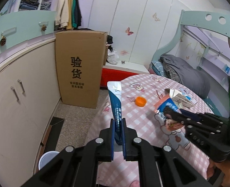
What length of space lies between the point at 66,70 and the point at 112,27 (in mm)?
913

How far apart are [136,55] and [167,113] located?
144.1cm

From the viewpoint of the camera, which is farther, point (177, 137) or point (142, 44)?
point (142, 44)

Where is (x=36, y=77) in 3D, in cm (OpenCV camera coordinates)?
(-57.6, -12.0, 53.3)

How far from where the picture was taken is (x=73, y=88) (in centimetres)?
94.5

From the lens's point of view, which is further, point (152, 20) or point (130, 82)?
point (152, 20)

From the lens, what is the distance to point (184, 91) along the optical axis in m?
0.40

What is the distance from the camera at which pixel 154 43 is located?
1.30m

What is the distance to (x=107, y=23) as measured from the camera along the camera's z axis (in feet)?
3.66

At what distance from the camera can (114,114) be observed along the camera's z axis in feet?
0.41

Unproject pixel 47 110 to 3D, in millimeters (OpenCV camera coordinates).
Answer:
(-640, 157, 739)

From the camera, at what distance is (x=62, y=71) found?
32.22 inches

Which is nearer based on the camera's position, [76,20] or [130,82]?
[130,82]

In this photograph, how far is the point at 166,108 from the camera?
18.4 centimetres

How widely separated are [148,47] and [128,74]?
0.61 m

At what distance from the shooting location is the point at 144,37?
1258 millimetres

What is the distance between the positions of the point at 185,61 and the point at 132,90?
5.404 feet

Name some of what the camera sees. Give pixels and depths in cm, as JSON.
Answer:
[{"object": "white bin", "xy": [48, 158], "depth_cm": 40.7}]
